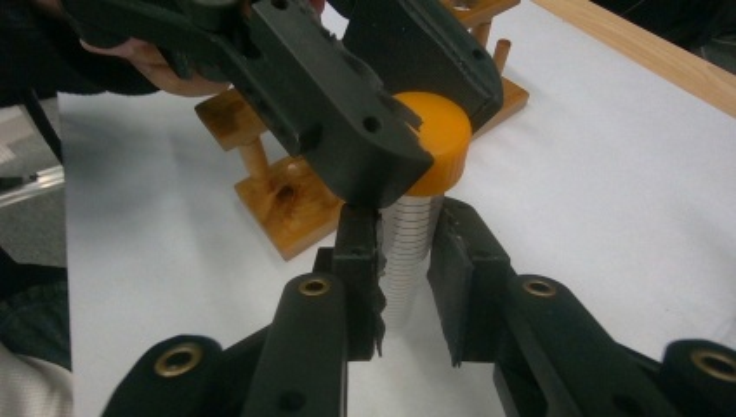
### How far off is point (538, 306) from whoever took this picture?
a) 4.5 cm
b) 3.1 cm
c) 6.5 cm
c) 6.5 cm

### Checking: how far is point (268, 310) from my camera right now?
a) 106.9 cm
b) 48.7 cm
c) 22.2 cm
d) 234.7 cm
c) 22.2 cm

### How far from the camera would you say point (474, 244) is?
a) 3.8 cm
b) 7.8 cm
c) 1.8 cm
b) 7.8 cm

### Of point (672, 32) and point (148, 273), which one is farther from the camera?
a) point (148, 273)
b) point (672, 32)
b) point (672, 32)

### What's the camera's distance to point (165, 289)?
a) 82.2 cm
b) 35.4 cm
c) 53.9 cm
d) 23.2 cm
d) 23.2 cm

